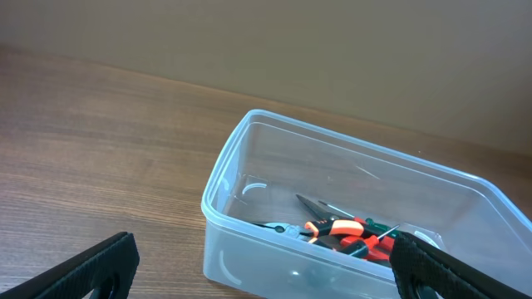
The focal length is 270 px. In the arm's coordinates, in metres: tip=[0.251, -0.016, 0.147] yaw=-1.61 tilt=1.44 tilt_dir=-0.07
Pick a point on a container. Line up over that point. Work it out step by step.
Container: pixel (285, 158)
Spot straight below the gripper: below the picture
Offset right in the picture ~ 0.058 m
Offset up in the picture ~ 0.239 m
Picture right, in the arm's axes = (cos(yaw), sin(yaw)) = (cos(-1.61), sin(-1.61)) = (-0.039, -0.999)
Picture up, in the arm's axes = (-sin(yaw), cos(yaw)) = (0.999, -0.039)
Move = offset right * picture right + offset up * picture up = 0.058 * (-0.039, -0.999) + 0.239 * (0.999, -0.039) = (0.236, -0.067) m
New position = tip + move = (0.251, -0.016) + (0.236, -0.067) = (0.487, -0.083) m
Length of the move = sqrt(0.236**2 + (-0.067)**2) = 0.245 m
Lined up to begin with (within 0.02 m)? 0.245 >= 0.02, so no
